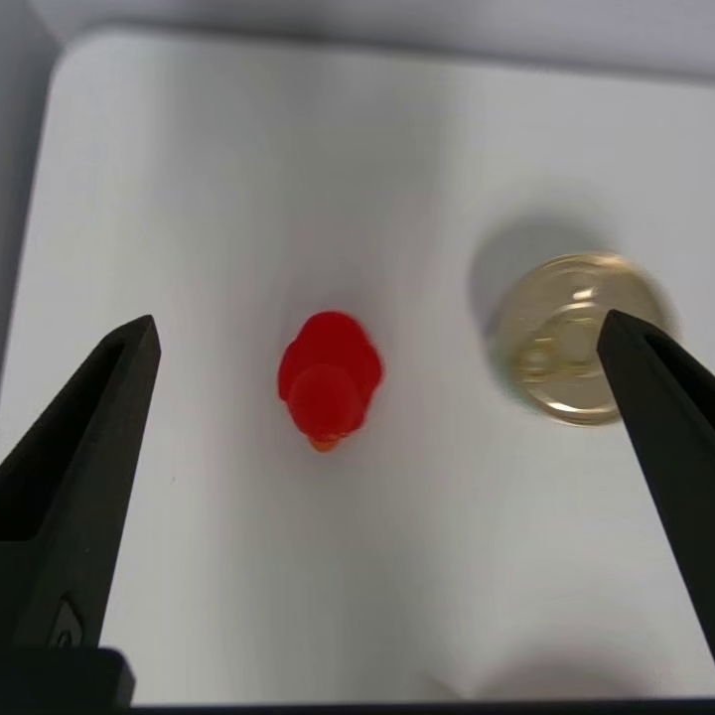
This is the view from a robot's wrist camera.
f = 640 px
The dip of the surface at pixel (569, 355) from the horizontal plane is 6°.
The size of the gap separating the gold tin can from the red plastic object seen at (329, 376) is 46mm.
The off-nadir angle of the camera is 7°.
